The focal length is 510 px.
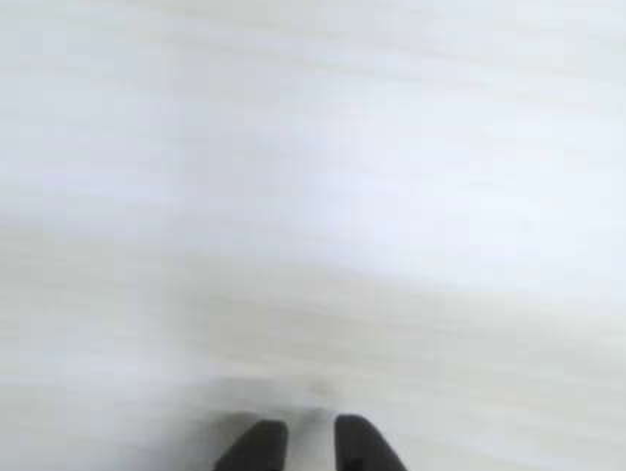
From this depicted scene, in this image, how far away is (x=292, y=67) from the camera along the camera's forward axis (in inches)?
4.97

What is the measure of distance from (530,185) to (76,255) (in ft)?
0.36

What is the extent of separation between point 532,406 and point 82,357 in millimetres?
108

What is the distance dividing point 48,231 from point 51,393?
1.49 inches

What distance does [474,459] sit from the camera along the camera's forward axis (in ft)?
0.41

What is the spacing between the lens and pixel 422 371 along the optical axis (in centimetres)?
12.6

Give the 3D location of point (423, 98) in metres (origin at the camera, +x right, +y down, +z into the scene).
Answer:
(0.026, -0.032, 0.131)

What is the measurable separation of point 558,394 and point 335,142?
8.1cm

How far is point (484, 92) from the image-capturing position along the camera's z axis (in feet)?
0.44

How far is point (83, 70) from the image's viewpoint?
118 mm

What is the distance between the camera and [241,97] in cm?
12.4

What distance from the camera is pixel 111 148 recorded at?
0.385 ft

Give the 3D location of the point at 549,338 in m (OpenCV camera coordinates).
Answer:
(0.056, 0.025, 0.132)

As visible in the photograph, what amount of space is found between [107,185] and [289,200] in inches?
1.70

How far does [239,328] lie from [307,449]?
1.33 inches

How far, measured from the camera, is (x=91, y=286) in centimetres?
11.4

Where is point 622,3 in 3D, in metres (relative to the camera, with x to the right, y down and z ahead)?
(0.074, -0.056, 0.142)

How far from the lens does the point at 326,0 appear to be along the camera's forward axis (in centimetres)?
12.9
